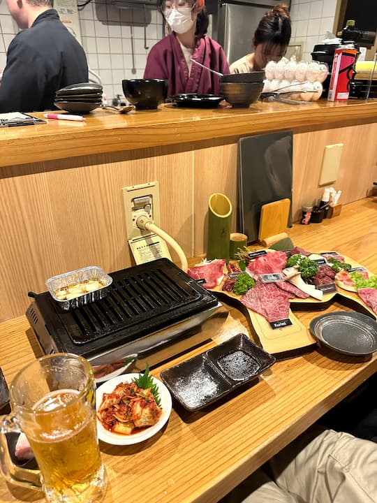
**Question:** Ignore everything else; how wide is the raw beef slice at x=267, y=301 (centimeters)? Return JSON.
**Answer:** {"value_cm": 9}

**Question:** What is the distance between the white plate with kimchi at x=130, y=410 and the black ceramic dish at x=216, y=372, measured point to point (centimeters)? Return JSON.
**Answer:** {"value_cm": 18}

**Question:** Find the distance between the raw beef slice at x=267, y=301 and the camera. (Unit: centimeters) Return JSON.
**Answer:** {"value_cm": 103}

